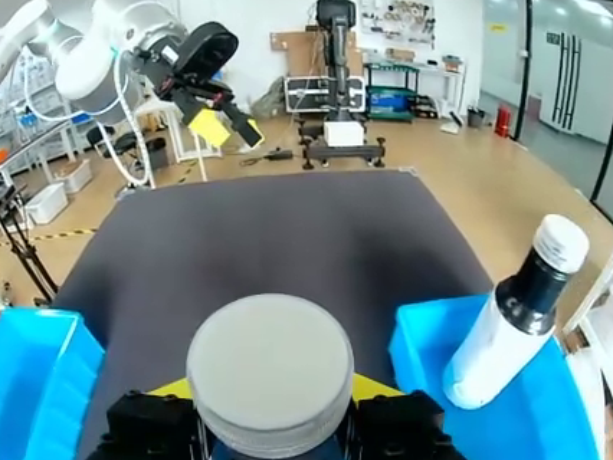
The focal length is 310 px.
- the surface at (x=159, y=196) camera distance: 2.0 feet.
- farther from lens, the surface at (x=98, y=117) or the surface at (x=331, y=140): The surface at (x=331, y=140).
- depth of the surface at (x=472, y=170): 8.1 feet.
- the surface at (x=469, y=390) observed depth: 0.7 feet.
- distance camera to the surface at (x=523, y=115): 10.0 feet.
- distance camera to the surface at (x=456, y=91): 12.2 feet.
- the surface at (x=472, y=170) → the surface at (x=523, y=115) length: 5.7 feet.
